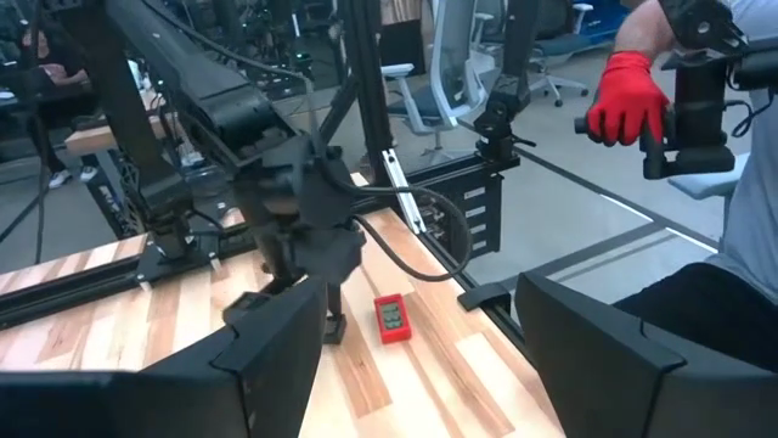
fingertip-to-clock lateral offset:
1.2 centimetres to the left
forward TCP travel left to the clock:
33.3 centimetres
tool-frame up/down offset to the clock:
20.9 centimetres down
